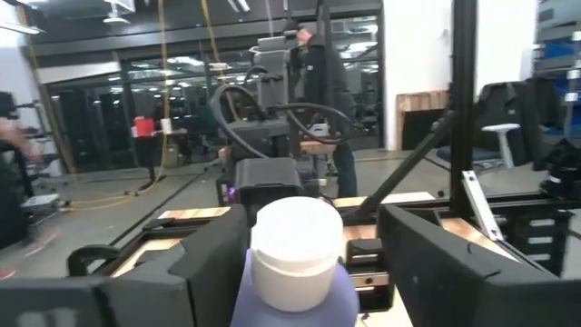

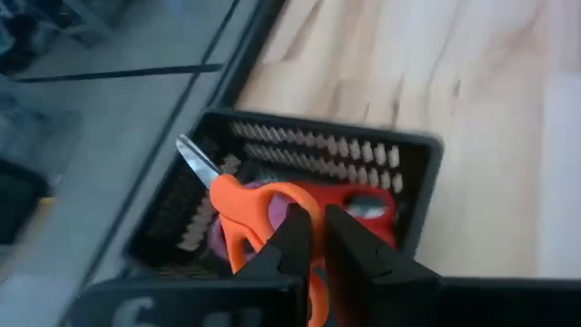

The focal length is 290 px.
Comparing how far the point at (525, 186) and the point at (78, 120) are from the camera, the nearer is the point at (525, 186).
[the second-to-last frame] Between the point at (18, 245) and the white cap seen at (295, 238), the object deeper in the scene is the point at (18, 245).
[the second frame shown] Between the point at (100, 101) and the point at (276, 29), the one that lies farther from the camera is the point at (100, 101).
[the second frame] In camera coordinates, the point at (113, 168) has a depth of 1.83 meters.
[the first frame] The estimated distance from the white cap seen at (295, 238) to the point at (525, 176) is 2.67 meters.
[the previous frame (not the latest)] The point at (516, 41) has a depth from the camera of 3.04 meters.
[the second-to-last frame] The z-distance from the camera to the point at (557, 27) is 3.26 meters.
